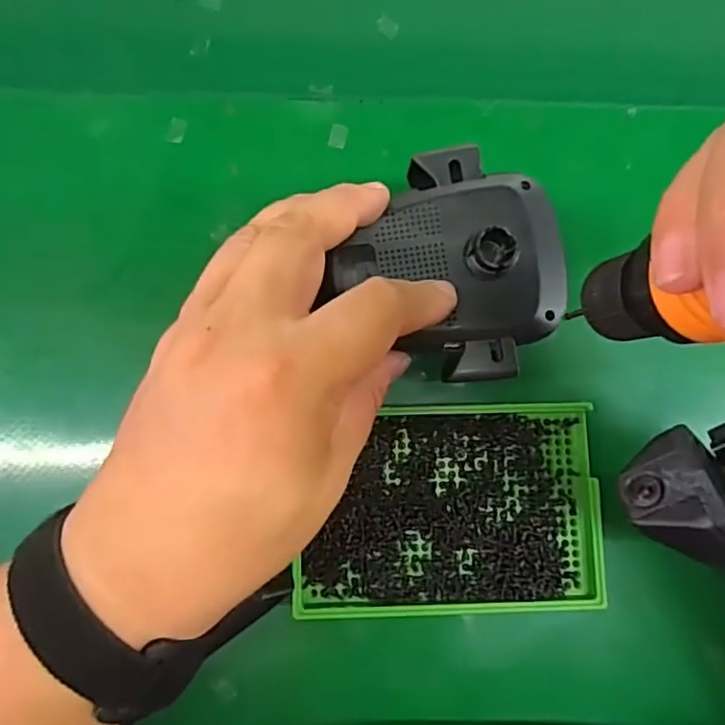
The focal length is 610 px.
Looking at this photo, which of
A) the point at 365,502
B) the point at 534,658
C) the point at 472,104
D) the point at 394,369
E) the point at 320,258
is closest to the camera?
the point at 320,258

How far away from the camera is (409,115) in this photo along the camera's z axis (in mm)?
335

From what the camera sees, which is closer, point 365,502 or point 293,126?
point 365,502

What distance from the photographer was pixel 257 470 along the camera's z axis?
0.179m

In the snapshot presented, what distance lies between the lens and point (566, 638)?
30.1 centimetres

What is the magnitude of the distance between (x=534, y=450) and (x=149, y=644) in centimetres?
18.0

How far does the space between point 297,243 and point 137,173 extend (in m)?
0.157

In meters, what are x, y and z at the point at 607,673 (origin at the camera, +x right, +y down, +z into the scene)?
(0.118, 0.150, 0.294)

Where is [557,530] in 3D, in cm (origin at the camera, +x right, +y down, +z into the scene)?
(8.9, 7.7, 27.8)

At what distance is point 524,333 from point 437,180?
71mm

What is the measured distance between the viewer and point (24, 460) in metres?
0.294

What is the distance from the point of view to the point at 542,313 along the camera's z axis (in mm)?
243

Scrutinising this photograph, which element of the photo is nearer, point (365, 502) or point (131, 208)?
point (365, 502)

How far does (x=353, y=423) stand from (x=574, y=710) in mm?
194

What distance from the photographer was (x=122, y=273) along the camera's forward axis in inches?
12.22

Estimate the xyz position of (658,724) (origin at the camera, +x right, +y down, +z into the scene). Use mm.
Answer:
(140, 171, 288)

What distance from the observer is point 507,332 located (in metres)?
0.243

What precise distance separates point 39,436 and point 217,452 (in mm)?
162

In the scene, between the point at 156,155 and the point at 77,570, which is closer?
the point at 77,570

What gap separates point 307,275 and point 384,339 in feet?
0.117

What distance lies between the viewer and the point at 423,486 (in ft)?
0.914

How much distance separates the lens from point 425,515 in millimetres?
273

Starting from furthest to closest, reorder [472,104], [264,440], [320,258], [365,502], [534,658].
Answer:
1. [472,104]
2. [534,658]
3. [365,502]
4. [320,258]
5. [264,440]
